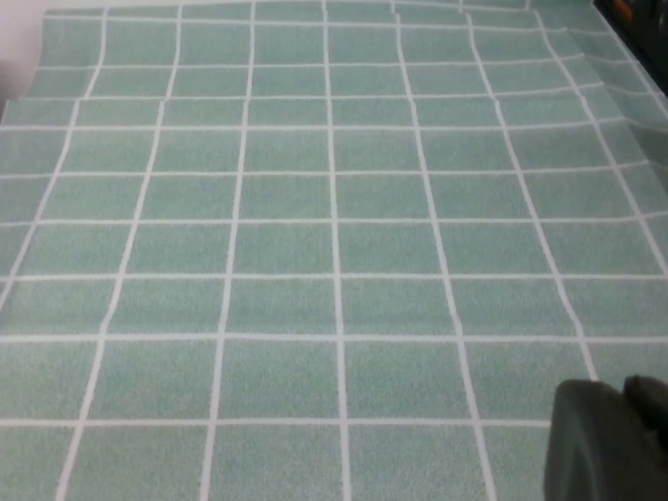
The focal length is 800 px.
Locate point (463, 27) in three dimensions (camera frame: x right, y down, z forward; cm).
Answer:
(8.9, -15.4, 55.6)

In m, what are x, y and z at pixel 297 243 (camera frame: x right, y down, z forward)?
(-0.017, -0.003, 0.384)

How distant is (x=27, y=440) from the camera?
0.30 meters

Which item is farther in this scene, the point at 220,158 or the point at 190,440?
the point at 220,158

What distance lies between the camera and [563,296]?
1.169 ft

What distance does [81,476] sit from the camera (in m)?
0.29

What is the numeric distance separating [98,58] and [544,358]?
1.147 ft

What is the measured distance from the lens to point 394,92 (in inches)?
19.31

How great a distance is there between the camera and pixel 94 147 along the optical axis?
44.6cm

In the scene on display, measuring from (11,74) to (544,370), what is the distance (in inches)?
17.51

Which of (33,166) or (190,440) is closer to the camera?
(190,440)

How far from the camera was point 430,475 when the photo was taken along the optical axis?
0.29 metres

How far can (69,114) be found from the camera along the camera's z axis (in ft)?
1.55

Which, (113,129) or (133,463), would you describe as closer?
(133,463)

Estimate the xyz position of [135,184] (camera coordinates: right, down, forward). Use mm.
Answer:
(-104, -35, 420)

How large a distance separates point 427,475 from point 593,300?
4.65 inches

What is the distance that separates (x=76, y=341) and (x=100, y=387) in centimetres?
2.9

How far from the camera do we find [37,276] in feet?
1.20

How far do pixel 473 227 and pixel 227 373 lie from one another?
0.14 metres

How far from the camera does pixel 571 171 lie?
16.82 inches

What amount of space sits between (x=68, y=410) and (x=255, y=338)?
0.08m
